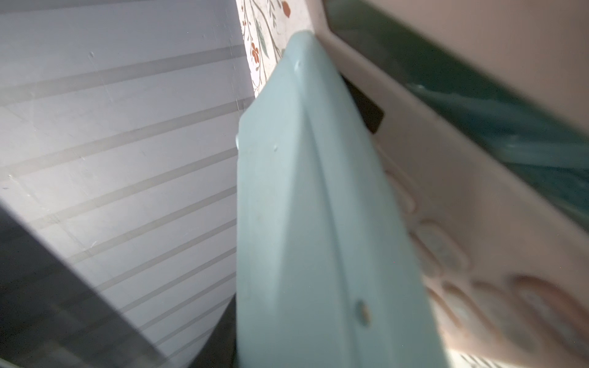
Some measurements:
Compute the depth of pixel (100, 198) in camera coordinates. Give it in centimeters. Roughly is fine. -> 22 cm
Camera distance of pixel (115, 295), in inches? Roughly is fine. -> 11 in
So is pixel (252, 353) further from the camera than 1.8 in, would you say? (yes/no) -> Yes
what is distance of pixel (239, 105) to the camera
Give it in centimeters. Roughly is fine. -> 26 cm
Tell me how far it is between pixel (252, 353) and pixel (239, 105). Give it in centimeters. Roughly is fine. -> 24 cm
